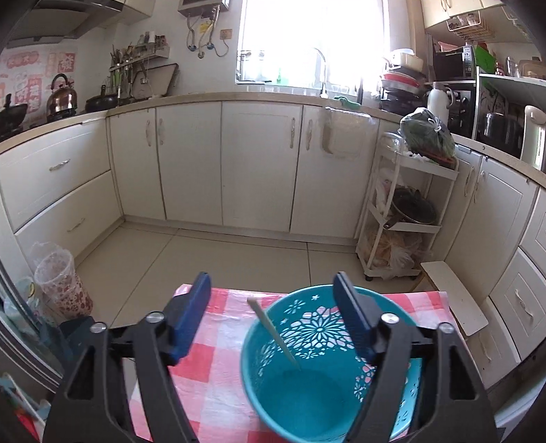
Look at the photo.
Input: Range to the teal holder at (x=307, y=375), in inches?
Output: 8.1
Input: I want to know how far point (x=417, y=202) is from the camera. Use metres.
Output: 0.865
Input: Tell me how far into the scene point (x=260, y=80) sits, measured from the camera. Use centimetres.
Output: 127.7
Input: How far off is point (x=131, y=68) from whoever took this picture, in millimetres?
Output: 1026
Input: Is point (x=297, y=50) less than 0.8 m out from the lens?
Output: No
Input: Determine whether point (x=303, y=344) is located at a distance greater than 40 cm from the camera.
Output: No
